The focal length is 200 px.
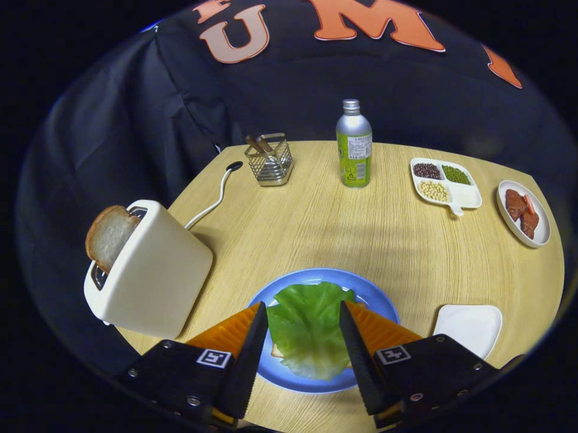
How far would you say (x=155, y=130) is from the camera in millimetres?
666

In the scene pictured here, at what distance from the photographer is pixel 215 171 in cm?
60.9

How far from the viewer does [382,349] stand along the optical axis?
6.5 centimetres

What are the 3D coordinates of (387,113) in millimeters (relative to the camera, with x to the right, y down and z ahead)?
(281, -354, 455)

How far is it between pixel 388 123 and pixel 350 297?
1.831 feet

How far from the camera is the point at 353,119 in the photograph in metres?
0.28

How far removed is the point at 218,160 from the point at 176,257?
0.52 meters

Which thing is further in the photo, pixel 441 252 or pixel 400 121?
pixel 400 121

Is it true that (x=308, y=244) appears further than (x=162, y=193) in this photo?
No

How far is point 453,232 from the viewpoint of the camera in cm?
26.1

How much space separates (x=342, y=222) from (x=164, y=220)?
28.7 centimetres

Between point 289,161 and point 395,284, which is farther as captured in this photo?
point 289,161

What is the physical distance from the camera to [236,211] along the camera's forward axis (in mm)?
436

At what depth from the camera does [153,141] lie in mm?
688

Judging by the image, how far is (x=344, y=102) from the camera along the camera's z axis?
262mm

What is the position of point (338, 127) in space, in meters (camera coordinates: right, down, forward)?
(0.082, -0.176, 0.301)

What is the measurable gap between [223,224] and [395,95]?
1.971ft
